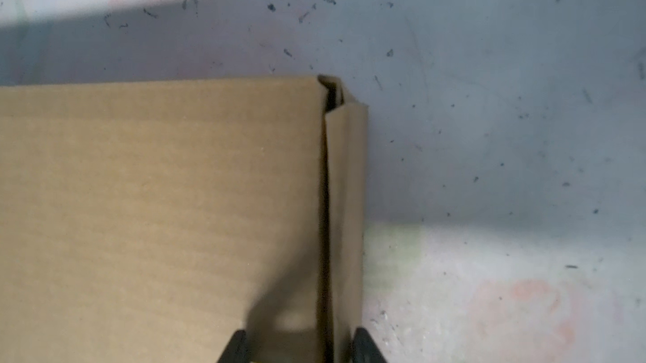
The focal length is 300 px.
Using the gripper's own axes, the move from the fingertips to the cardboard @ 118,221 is 63 mm left, 24 mm up and 28 mm forward.
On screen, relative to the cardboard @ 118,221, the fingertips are lower.
